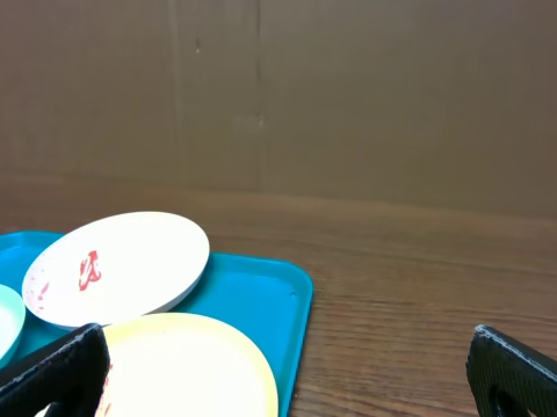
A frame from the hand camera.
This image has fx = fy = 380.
In which lateral direction, left or right, does the white plate seen at (x=120, y=268) sit relative to the gripper? Answer in a sentence. -> From the hand's current position, the white plate seen at (x=120, y=268) is to the left.
depth from camera for the white plate seen at (x=120, y=268)
[inches] Answer in a sentence. -> As far as I can tell, the white plate seen at (x=120, y=268) is 16.4 in from the camera.
